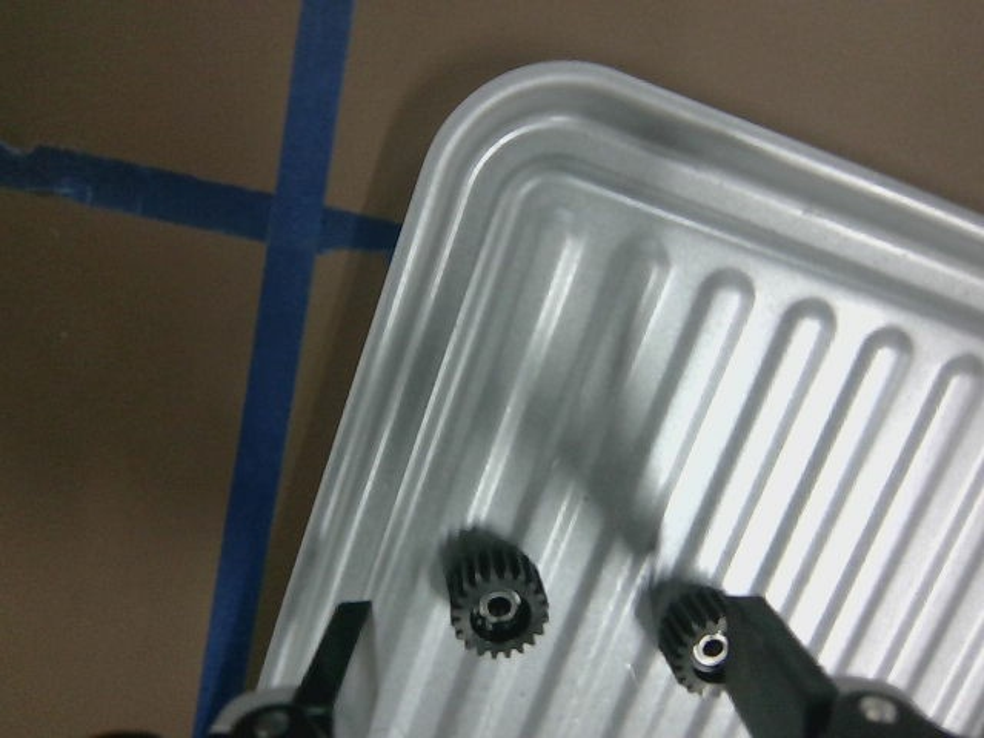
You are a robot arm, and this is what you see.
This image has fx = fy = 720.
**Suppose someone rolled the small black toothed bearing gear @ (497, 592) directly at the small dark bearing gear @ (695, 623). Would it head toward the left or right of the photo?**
Right.

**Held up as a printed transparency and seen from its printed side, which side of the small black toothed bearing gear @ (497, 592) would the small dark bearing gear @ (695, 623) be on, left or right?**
Right.

